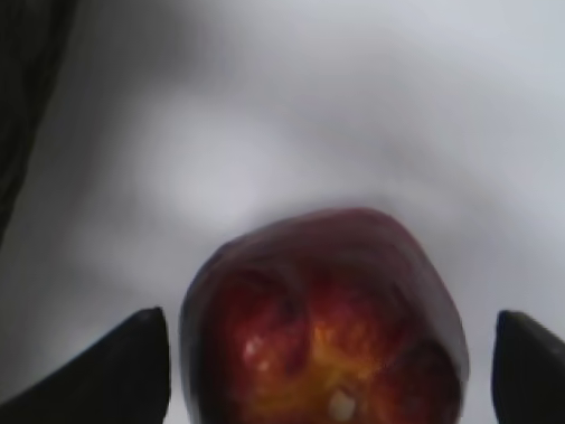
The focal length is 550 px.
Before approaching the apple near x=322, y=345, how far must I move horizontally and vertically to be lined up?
0.2 cm left, 1.4 cm up
